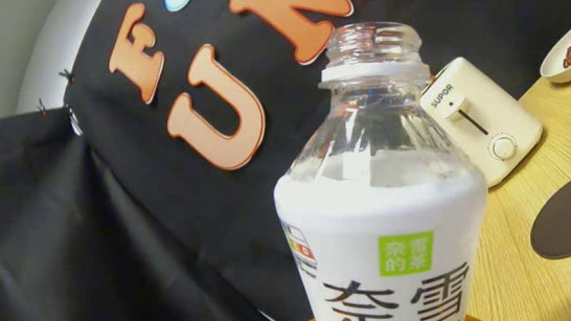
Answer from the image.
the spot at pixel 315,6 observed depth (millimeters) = 640
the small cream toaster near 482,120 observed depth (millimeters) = 335
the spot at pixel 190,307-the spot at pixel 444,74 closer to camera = spot at pixel 444,74
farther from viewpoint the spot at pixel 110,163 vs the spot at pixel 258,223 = spot at pixel 110,163
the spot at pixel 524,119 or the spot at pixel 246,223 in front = spot at pixel 524,119
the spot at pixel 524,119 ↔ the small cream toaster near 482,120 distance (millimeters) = 53
